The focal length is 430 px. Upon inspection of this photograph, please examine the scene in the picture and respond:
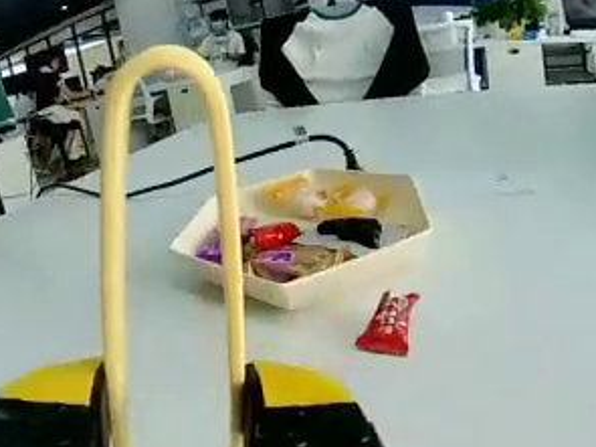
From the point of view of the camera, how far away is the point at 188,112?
3307 mm

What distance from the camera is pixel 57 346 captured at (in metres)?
0.259

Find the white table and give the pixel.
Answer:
(586, 359)

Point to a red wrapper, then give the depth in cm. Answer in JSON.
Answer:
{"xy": [384, 322], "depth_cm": 23.8}

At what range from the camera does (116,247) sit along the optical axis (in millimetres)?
77

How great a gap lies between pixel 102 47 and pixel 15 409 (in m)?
5.735

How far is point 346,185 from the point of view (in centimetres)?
41.5

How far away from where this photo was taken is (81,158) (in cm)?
401.9

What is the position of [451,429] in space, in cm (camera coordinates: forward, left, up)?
(17.3, -7.7, -9.5)

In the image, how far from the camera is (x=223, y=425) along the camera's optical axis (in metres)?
0.194

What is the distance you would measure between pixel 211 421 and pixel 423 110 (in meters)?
0.742

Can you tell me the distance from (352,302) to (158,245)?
216 mm

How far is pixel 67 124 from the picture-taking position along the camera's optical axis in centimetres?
381.8

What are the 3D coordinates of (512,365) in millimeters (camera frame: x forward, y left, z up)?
(201, -120, -77)

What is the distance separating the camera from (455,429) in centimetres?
17.3

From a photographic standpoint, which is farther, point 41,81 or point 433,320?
point 41,81

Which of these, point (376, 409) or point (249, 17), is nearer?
point (376, 409)

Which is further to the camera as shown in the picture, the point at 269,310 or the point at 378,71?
the point at 378,71

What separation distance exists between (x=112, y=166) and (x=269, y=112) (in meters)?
1.056
